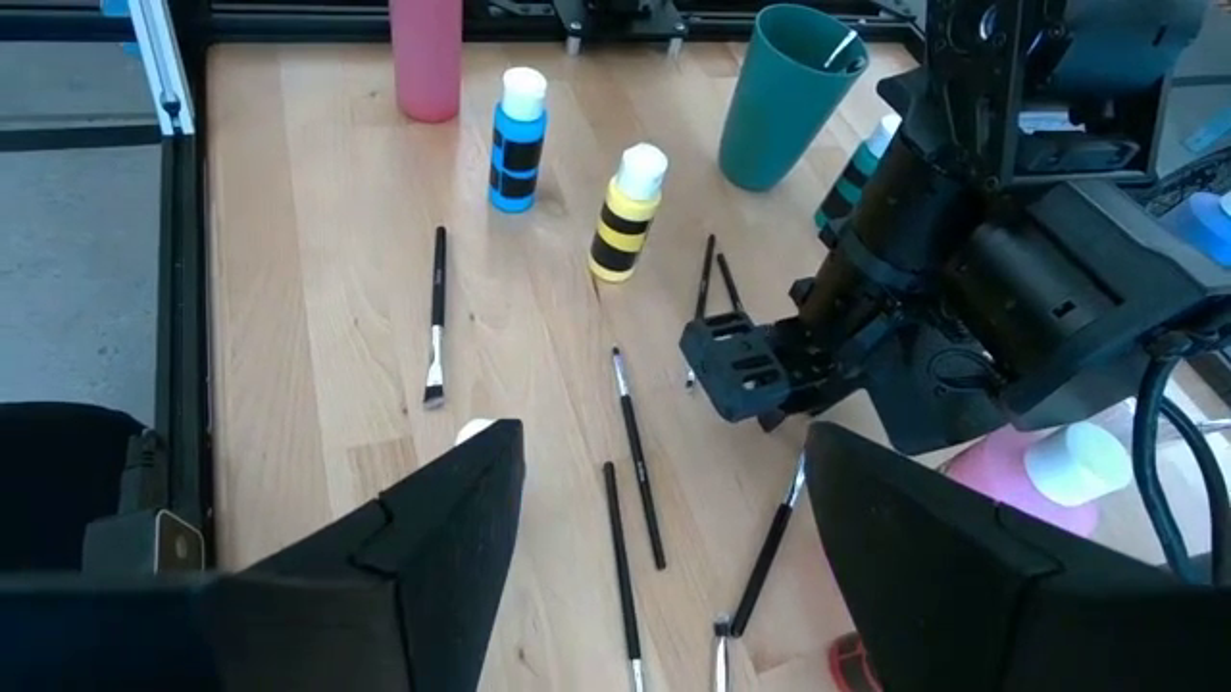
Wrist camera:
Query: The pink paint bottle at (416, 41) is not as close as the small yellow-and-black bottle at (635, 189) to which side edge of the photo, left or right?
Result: Right.
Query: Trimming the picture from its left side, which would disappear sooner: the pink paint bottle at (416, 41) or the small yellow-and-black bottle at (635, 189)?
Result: The pink paint bottle.
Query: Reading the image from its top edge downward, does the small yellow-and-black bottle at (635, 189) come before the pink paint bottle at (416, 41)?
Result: No.
